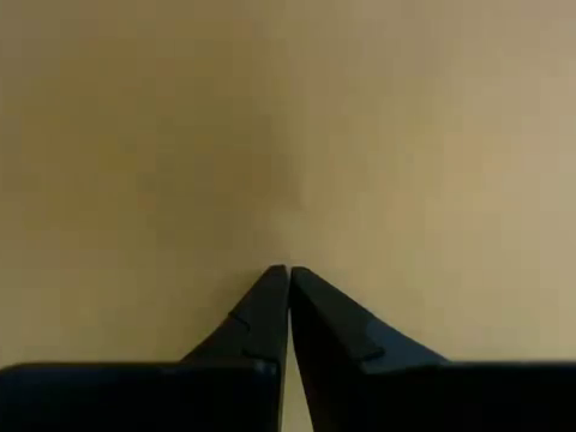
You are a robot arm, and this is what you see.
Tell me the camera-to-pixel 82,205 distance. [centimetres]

around 9.1 cm

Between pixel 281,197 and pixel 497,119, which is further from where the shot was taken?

pixel 497,119

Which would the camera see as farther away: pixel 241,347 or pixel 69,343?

pixel 69,343

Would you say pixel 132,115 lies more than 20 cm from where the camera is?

no

